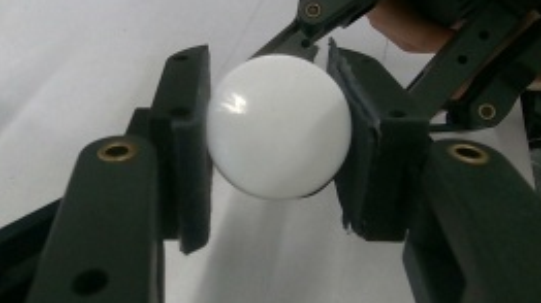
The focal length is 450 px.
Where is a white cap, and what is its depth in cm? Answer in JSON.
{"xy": [275, 126], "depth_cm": 9.2}
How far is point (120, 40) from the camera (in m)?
0.250
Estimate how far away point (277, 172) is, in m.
0.093
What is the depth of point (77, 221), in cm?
6.2
